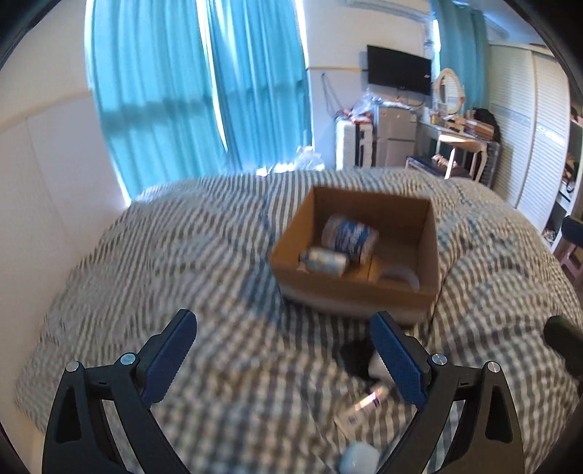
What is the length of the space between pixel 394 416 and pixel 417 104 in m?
2.589

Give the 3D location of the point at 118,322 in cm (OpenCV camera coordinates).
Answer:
(-32.2, 14.2, 33.6)

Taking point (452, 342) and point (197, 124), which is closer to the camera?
point (452, 342)

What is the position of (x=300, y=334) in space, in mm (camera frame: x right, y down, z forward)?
(24, 122, 307)

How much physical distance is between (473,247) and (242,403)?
477 mm

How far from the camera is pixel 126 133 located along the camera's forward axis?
79.5 cm

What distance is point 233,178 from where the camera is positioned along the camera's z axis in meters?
0.714

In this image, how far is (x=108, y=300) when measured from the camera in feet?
1.235

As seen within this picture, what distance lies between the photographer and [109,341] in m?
0.311

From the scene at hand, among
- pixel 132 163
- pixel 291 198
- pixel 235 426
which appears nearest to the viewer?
pixel 235 426

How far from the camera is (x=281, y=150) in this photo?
2263 mm

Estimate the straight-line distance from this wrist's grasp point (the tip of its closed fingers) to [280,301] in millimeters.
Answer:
214

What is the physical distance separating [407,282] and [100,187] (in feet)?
3.181

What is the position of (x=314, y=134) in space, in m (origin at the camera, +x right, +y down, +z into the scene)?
(0.321, -1.179, 2.058)

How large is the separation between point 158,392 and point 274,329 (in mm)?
252

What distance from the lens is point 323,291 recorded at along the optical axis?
28.0cm

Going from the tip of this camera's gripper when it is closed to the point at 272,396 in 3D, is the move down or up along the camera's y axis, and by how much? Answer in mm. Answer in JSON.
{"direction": "down", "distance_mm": 120}

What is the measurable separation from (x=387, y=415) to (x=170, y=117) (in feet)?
5.343

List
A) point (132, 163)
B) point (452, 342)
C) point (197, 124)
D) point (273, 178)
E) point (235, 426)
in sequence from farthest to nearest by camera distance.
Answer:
point (197, 124) > point (132, 163) > point (273, 178) > point (452, 342) > point (235, 426)

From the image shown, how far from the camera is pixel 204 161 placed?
1664 millimetres

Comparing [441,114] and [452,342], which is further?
[441,114]

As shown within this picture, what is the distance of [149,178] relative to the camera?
3.378ft

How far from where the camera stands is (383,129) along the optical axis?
1.625m

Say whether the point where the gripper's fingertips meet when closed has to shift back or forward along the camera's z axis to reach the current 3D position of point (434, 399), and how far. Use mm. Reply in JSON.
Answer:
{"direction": "back", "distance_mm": 85}

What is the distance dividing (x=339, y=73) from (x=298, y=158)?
1045mm

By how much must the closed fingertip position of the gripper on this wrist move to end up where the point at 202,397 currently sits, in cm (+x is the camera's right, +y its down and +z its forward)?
(-8.1, 11.4, 5.1)

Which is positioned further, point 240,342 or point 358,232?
point 358,232
